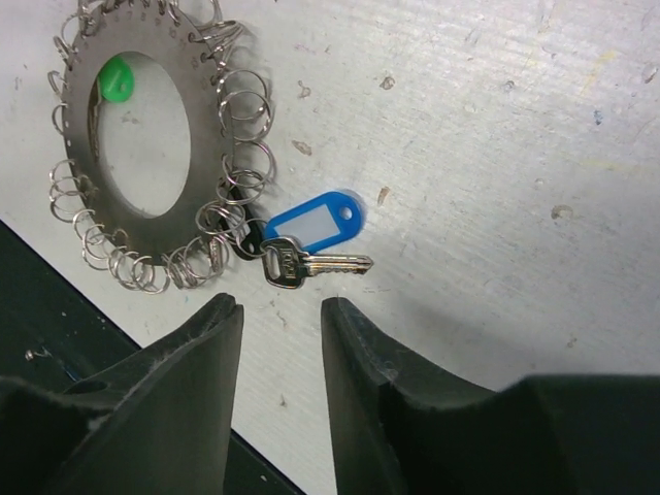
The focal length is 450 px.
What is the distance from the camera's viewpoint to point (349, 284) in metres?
0.197

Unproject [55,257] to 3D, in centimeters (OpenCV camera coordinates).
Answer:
(-19.5, 0.7, 30.0)

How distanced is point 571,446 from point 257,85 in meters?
0.198

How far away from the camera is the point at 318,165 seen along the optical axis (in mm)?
195

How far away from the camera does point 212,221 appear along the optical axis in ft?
0.714

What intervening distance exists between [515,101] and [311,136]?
0.261 feet

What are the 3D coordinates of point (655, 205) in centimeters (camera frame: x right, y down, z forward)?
(9.9, -1.3, 14.5)

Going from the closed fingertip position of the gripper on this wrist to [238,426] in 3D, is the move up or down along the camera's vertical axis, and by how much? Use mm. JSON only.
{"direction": "down", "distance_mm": 80}

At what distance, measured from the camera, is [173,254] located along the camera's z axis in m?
0.241

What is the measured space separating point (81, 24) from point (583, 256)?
276 millimetres

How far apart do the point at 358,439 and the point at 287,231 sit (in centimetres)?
13.5

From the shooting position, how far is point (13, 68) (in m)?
0.289

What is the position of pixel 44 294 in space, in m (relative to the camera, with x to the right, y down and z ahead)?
(-0.212, 0.035, 0.313)

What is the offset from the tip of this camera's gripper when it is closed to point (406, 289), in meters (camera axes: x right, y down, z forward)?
(0.048, -0.001, 0.037)

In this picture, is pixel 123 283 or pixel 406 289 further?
pixel 123 283

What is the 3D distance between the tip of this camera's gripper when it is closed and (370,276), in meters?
0.055

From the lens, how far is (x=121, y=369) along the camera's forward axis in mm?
79

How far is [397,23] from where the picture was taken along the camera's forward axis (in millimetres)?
171

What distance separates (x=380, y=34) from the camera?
0.174m

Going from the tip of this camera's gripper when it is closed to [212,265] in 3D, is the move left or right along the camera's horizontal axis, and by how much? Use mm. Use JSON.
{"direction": "left", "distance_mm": 44}

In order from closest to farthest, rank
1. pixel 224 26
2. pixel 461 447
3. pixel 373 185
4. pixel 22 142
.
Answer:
1. pixel 461 447
2. pixel 373 185
3. pixel 224 26
4. pixel 22 142

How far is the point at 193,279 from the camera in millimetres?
240

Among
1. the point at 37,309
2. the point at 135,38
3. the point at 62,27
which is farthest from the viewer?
the point at 37,309

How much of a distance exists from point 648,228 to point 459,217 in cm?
5.6

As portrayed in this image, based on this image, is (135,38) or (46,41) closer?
(135,38)

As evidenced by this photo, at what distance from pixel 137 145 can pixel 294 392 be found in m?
0.160
